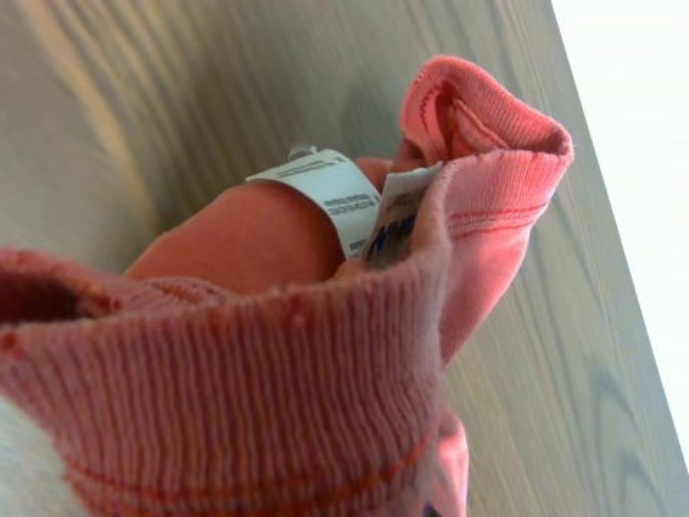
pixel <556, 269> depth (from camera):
0.364 meters
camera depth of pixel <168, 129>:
0.183 meters
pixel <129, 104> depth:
0.174 meters
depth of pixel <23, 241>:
0.150 meters
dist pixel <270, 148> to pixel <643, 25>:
0.285 meters
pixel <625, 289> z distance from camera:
0.432 meters
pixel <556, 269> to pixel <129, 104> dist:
0.315 meters
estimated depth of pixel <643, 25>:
0.331 meters
